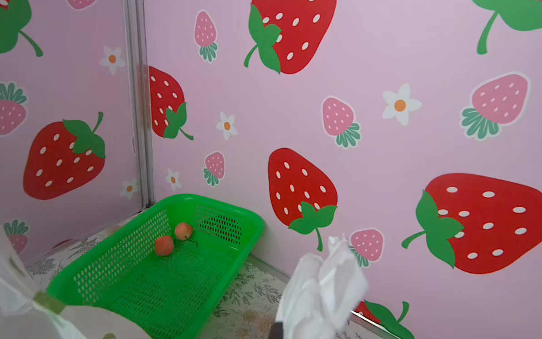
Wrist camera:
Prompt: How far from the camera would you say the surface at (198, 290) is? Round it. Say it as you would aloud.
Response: Sixty-five centimetres

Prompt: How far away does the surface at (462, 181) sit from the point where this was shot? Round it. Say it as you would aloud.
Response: Forty-seven centimetres

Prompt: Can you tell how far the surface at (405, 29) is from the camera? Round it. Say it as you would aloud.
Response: Forty-six centimetres

